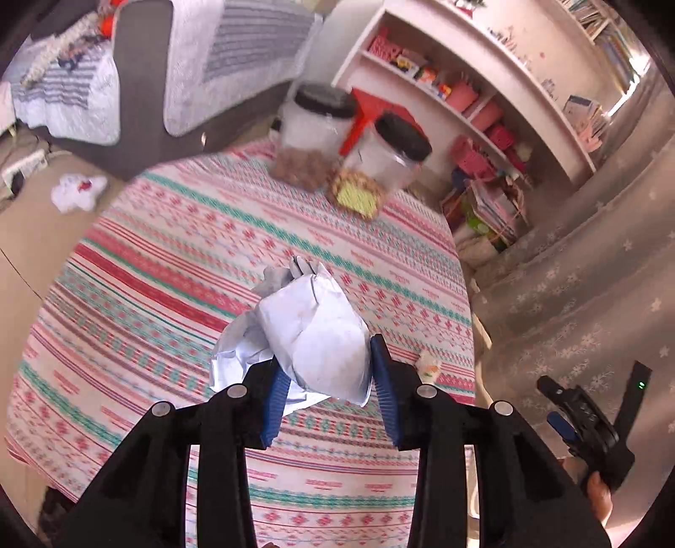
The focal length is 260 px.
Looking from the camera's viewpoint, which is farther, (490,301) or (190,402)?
(490,301)

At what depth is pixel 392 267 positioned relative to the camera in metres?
0.414

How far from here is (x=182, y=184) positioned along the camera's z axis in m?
0.307

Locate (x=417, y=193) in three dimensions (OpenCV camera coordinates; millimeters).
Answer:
(408, -410, 1159)

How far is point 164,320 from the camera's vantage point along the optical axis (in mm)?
224

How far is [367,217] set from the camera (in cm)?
42.8

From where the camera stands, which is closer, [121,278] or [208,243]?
[121,278]

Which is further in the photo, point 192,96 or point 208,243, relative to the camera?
point 192,96

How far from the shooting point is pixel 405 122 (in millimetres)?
335

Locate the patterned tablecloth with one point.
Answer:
[177,270]

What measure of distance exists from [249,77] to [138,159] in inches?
14.14

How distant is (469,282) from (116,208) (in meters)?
1.147

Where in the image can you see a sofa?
(139, 84)

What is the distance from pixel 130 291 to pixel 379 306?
1.044 feet

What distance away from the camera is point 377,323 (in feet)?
1.135

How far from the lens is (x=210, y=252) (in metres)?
0.284

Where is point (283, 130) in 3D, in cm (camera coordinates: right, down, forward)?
(-7.0, -21.3, 32.4)

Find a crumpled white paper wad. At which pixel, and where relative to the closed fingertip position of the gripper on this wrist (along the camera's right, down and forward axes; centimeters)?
(314, 333), offset (-0.7, -1.1, -2.2)

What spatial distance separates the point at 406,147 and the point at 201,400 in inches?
14.96

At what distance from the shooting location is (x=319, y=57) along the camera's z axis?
2.631ft
